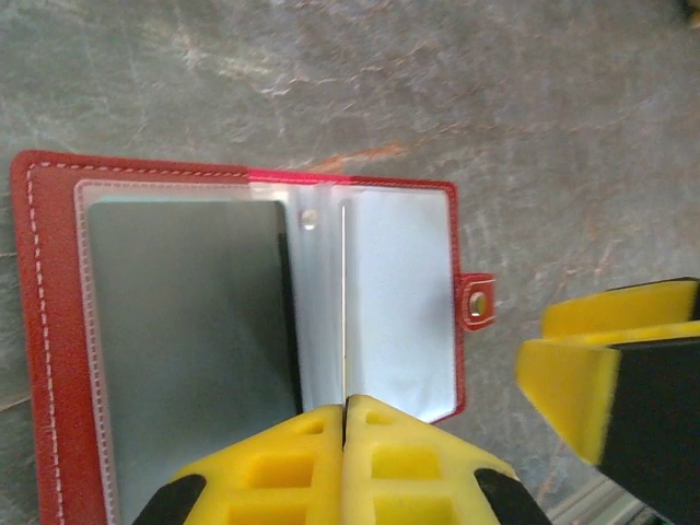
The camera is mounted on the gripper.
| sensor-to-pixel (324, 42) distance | 16 cm |
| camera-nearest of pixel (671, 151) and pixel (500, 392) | pixel (500, 392) |
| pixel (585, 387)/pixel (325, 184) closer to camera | pixel (585, 387) |
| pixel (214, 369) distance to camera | 12 cm |
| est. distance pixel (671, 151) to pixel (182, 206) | 47 cm |
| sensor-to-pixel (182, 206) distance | 12 cm |
